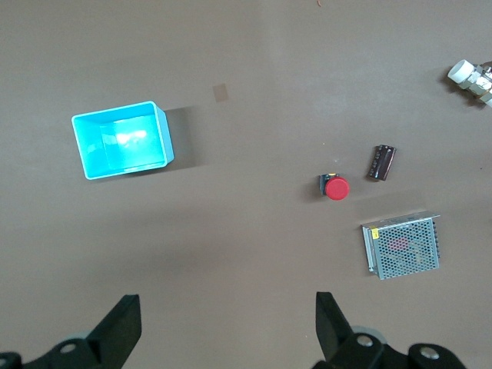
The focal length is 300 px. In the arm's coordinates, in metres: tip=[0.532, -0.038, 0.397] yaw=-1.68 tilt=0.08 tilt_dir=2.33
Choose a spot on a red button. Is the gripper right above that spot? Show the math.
Red button: pixel (337, 188)
Going straight down, the gripper lands at: (253, 189)
Error right in the image ≈ 0.140 m
Error up in the image ≈ 0.009 m
Image right, in the arm's axes = (cos(yaw), sin(yaw)) = (cos(-1.68), sin(-1.68)) = (-0.109, -0.994)
Image up, in the arm's axes = (-sin(yaw), cos(yaw)) = (0.994, -0.109)
Move = error right × image right + error up × image up = 0.140 × (-0.109, -0.994) + 0.009 × (0.994, -0.109) = (-0.006, -0.140) m
New position = tip + move = (0.532, -0.038) + (-0.006, -0.140) = (0.526, -0.178) m
Length of the move = √((-0.006)² + (-0.140)²) = 0.140 m
Lined up (within 0.02 m)? 0.140 ≥ 0.02, so no
